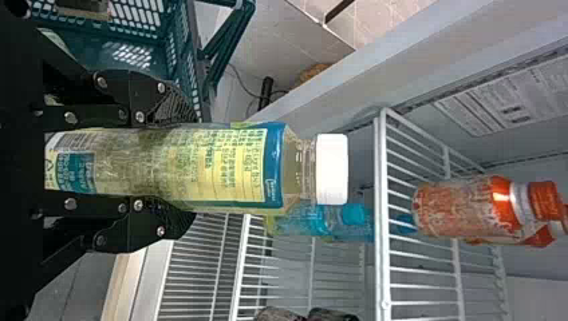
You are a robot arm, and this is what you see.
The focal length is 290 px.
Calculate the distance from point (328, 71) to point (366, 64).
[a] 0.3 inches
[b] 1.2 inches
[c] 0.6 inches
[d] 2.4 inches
d

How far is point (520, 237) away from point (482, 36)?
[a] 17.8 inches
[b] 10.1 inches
b

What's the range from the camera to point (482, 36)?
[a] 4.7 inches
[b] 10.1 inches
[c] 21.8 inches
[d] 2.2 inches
b

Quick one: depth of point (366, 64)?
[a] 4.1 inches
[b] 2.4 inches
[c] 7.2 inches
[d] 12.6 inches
d

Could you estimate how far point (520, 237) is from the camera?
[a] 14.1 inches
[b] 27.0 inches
a

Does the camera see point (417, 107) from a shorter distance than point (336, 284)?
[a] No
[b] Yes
b

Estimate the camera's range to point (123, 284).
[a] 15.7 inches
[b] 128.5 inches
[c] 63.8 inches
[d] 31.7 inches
d

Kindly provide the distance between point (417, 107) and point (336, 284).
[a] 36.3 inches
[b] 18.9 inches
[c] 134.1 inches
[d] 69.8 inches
b

